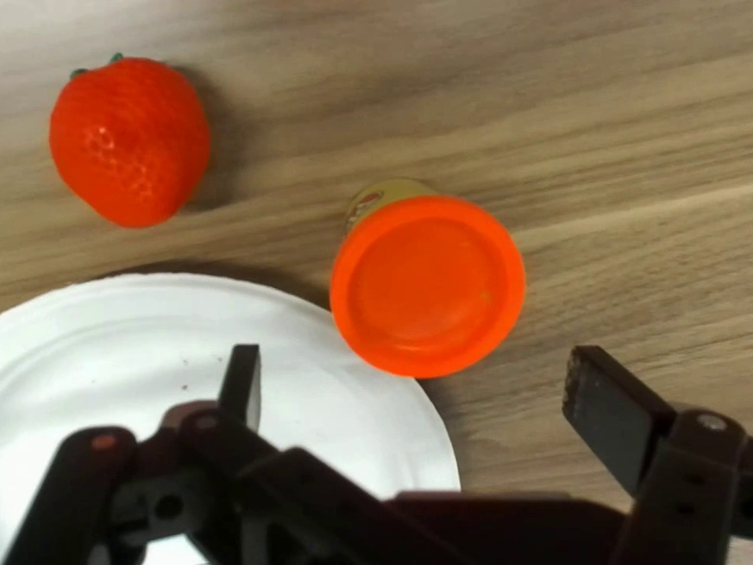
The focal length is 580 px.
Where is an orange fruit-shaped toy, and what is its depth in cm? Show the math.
Position in the image: (128, 118)
Opposite edges: (94, 209), (166, 65)
Apparent span = sqrt((166 - 94)^2 + (209 - 65)^2) = 161 px
Real span ≈ 4.4 cm
Depth = focal length * real span / apparent span = 580 * 4.4 / 161 = 15.9 cm
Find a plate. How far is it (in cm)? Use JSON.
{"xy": [107, 351], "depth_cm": 21.3}
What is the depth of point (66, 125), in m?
0.15
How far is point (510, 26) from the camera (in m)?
0.18
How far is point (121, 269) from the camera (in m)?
0.21
